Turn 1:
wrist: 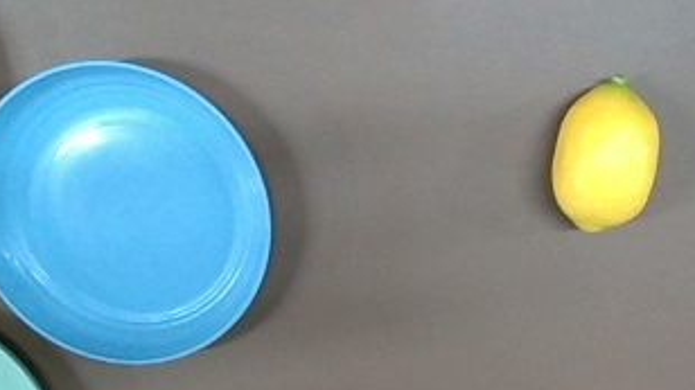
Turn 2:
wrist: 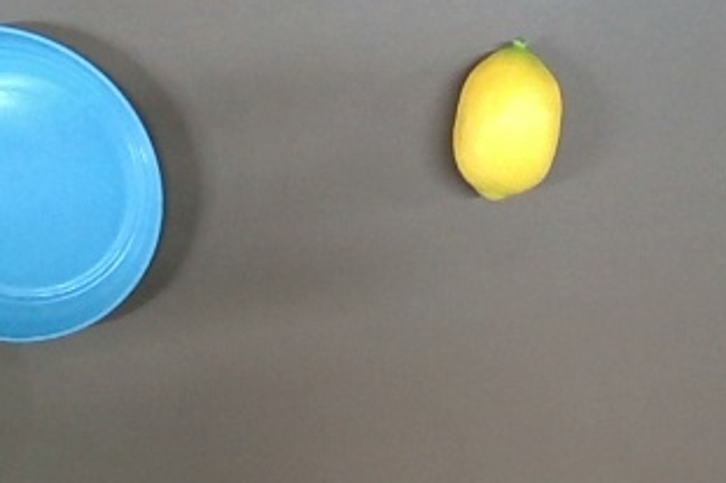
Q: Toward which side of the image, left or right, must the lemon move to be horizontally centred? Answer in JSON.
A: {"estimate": "left"}
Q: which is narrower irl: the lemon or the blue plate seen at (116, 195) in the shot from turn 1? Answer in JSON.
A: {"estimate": "lemon"}
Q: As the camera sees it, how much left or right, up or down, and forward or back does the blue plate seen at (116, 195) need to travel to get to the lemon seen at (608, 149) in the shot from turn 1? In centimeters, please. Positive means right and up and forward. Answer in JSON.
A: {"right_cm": 30.8, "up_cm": 1.7, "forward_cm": -7.5}
